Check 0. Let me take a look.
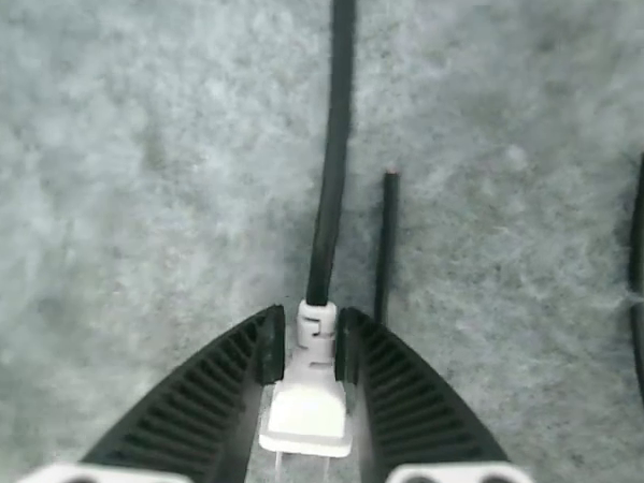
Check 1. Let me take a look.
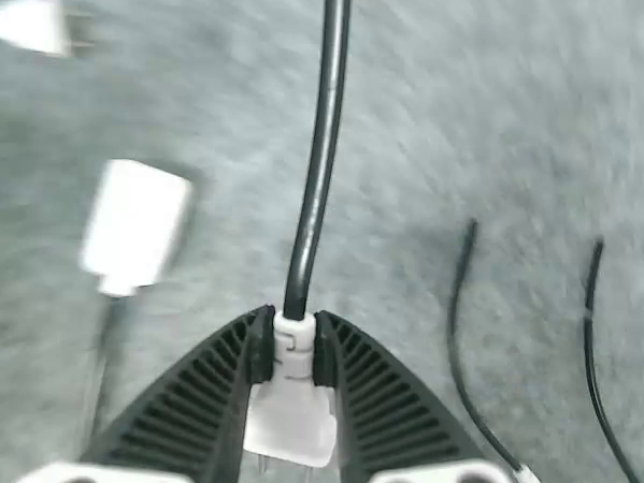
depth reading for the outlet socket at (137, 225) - 21.3 cm.
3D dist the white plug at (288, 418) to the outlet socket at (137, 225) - 12.3 cm.
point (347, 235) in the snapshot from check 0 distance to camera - 13.0 cm.
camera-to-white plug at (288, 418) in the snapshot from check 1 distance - 12.9 cm.
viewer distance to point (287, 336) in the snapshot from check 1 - 12.2 cm.
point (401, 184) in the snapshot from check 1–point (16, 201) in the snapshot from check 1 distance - 18.2 cm.
